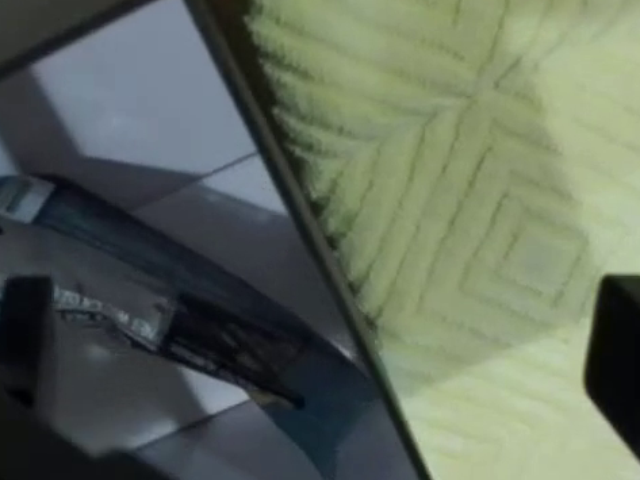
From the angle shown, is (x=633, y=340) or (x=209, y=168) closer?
(x=633, y=340)

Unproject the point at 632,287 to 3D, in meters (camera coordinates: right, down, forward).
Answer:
(0.046, 0.007, 0.161)

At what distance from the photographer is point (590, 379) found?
171 millimetres

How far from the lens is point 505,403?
329 millimetres

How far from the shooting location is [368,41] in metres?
0.277

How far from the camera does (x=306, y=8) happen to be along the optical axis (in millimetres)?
269

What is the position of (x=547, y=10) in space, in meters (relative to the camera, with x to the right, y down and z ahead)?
(0.060, -0.063, 0.283)

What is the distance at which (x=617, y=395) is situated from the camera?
163mm

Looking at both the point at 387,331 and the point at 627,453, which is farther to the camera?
the point at 627,453

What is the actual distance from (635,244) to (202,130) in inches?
5.29

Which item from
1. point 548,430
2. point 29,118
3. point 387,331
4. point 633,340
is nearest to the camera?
point 633,340

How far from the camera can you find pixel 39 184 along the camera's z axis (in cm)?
25.5

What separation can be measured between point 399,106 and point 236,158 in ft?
0.158

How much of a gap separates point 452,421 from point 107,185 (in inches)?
5.33

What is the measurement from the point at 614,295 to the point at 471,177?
0.139 metres

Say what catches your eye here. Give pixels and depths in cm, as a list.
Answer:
- yellow cloth [624, 68]: 29.3 cm

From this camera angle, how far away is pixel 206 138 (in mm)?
275

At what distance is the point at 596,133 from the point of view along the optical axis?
0.300 m
